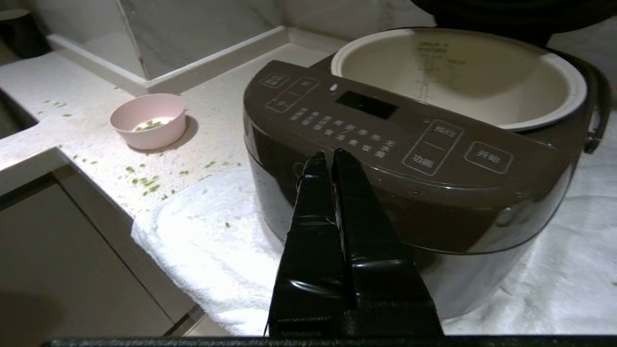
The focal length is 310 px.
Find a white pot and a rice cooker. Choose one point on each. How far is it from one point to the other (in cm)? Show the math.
White pot: pixel (462, 73), depth ≈ 40.5 cm
Rice cooker: pixel (385, 192), depth ≈ 16.8 cm
Difference across the image ≈ 21.9 cm
Depth difference = 40.5 − 16.8 = 23.7 cm
Distance = √(difference across the image² + depth difference²) = √(21.9² + 23.7²) = 32.3 cm
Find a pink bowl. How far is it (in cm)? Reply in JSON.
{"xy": [149, 120], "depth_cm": 56.0}
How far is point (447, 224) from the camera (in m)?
0.164
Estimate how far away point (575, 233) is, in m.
0.348
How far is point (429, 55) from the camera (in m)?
0.406
